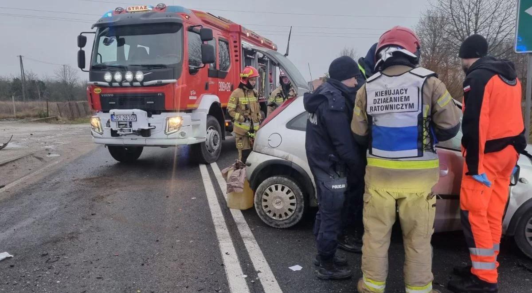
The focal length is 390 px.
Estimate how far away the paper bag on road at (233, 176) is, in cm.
441.0
